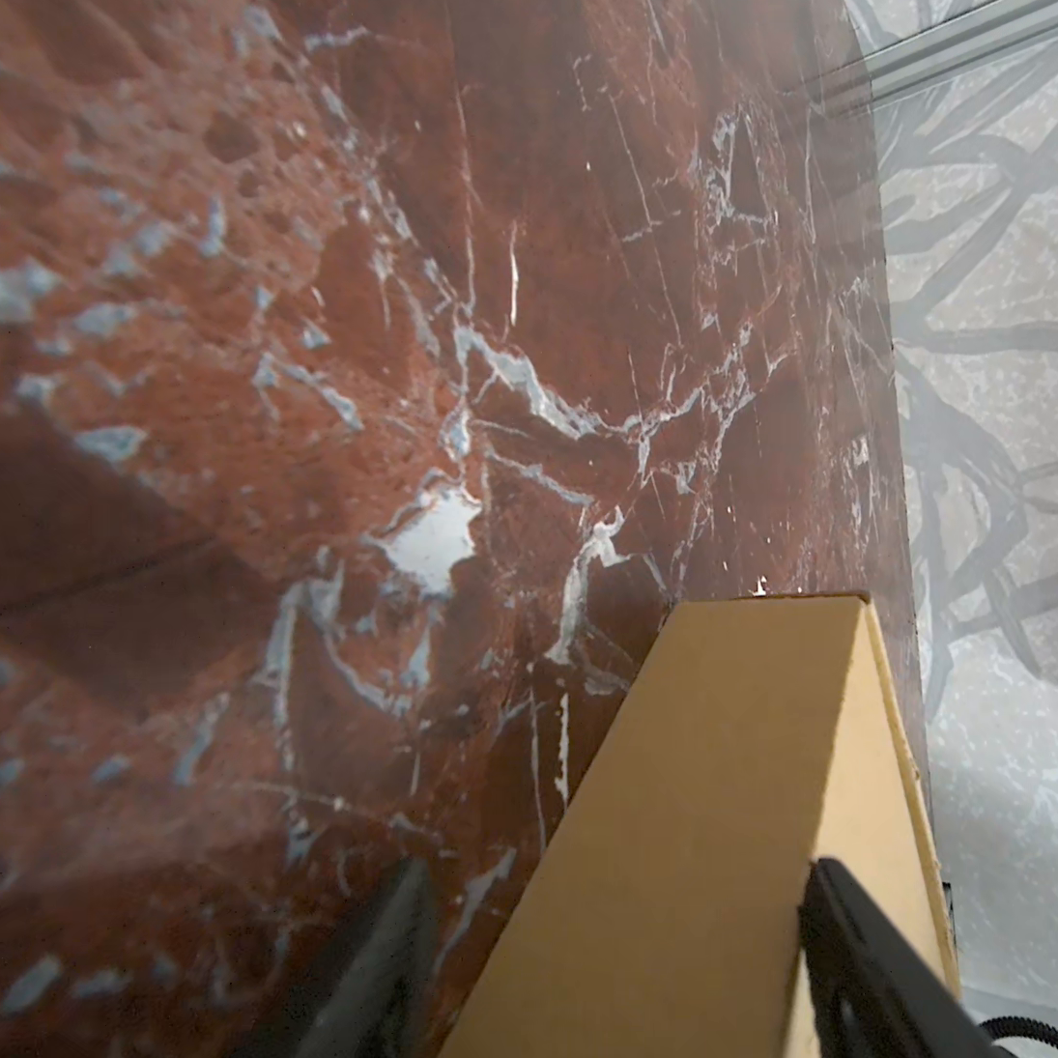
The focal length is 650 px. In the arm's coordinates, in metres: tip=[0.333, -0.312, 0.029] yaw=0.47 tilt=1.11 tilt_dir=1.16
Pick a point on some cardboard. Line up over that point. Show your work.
Cardboard: pixel (643, 985)
Spot straight below the gripper: (467, 867)
Error right in the image: about 0.004 m
Error up in the image: about -0.011 m
Image right, in the arm's axes = (cos(yaw), sin(yaw)) = (cos(0.47), sin(0.47)) = (0.892, 0.453)
Image up, in the arm's axes = (-sin(yaw), cos(yaw)) = (-0.453, 0.892)
Move = error right * image right + error up * image up = 0.004 * (0.892, 0.453) + (-0.011) * (-0.453, 0.892) = (0.009, -0.008) m
Goal = tip + move = (0.333, -0.312) + (0.009, -0.008) = (0.342, -0.320) m
Length of the move = sqrt(0.009^2 + (-0.008)^2) = 0.012 m
Lined up already (within 0.02 m)? 0.012 < 0.02, so yes
